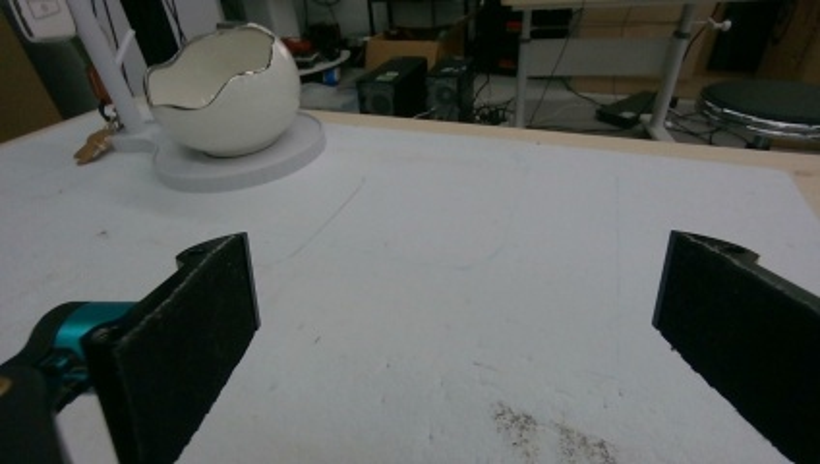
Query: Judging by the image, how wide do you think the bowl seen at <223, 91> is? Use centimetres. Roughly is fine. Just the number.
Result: 13
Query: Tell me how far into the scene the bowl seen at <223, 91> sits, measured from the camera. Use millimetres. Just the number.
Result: 336
